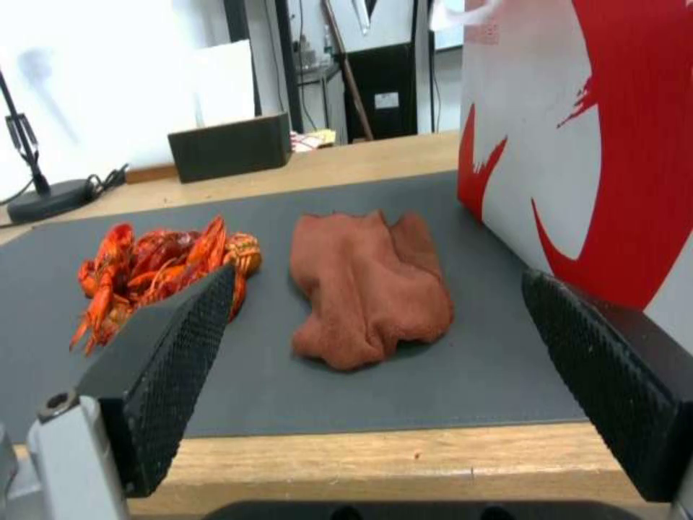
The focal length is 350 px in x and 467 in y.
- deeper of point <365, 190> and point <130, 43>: Point <130, 43>.
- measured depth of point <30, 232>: 24.5 in.
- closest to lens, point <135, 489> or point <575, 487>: Point <135, 489>.
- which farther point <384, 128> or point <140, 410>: Point <384, 128>.
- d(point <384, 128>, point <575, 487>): 103.6 in.
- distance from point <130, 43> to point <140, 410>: 35.0 in.
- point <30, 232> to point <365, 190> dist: 23.4 in.
